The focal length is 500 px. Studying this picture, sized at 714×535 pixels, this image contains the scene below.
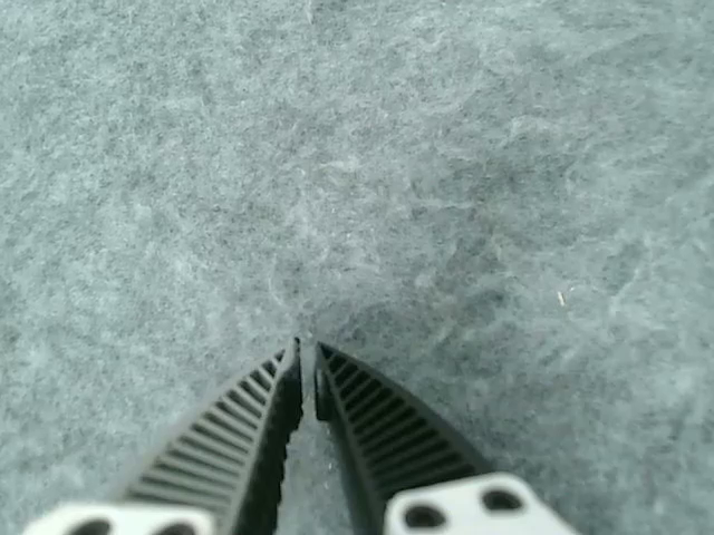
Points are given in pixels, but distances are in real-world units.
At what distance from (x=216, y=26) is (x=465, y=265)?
13.6 centimetres

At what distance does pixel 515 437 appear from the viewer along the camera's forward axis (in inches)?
5.35

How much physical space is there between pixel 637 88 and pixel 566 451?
0.112 meters

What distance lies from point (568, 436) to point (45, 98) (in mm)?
223

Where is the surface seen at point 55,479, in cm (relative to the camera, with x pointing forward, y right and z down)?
(15.5, -9.3, 6.3)

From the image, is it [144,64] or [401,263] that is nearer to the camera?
[401,263]

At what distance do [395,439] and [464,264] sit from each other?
7.3 centimetres

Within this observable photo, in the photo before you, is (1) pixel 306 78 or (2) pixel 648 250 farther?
(1) pixel 306 78

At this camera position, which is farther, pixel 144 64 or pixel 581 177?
pixel 144 64

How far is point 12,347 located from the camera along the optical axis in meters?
0.170

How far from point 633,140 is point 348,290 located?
9.7 cm

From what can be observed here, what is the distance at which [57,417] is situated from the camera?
0.161m

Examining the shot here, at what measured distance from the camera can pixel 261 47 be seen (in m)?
0.189

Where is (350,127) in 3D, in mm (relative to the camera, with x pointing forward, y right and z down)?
(172, -2, -51)

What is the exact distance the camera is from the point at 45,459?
0.517 feet

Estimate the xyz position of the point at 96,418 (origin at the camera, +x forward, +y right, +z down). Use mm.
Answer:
(159, -82, 45)

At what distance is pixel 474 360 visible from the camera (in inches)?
5.64

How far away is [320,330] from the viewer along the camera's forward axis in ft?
0.504

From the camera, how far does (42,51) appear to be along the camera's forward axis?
8.23 inches

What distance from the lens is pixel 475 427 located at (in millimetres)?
138

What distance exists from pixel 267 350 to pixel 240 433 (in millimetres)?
60
